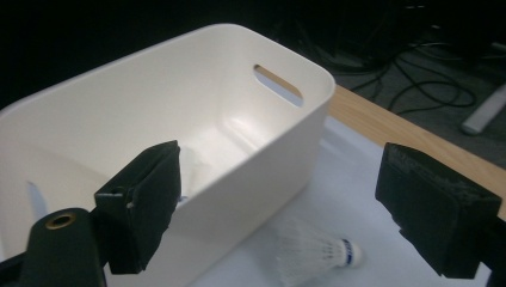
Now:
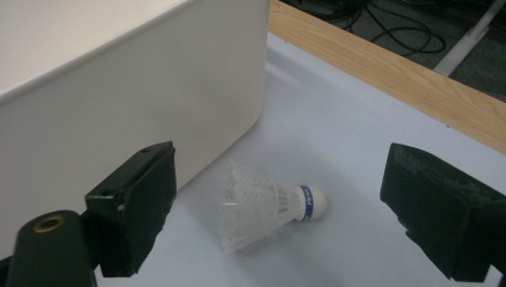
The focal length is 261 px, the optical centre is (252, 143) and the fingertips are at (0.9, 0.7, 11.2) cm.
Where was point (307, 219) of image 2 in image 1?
[347, 266]
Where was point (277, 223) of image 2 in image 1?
[324, 266]
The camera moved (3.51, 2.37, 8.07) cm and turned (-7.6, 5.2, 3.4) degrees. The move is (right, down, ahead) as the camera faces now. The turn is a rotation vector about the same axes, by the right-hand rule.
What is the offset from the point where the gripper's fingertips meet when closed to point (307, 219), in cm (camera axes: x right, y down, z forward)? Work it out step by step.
Match in image 1: (347, 266)
Lens distortion: small, but the shift is too small to rely on once the turn is undone
Estimated depth: about 19.4 cm
Right of the camera = (x - centre x) * depth / focal length = (307 - 252) * 19.4 / 261 = 4.1 cm
Down from the camera = (y - centre y) * depth / focal length = (219 - 143) * 19.4 / 261 = 5.6 cm
Offset = (right, down, depth) - fingertips = (4.1, 5.6, 19.4) - (0.9, 0.7, 11.2) = (3.2, 4.9, 8.2) cm
Between the fingers? no
